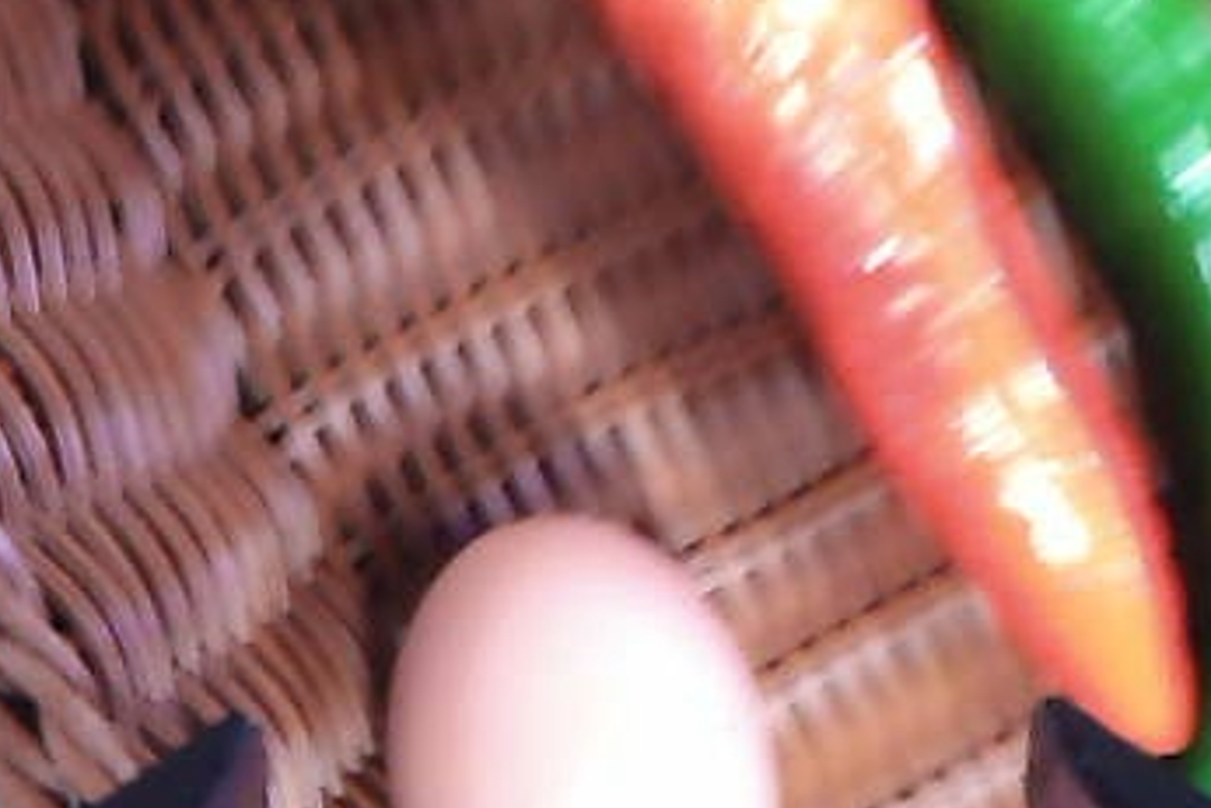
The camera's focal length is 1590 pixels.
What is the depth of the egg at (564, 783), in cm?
17.9
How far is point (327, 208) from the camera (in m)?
0.206
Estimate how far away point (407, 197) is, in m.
0.209
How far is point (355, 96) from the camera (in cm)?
20.8
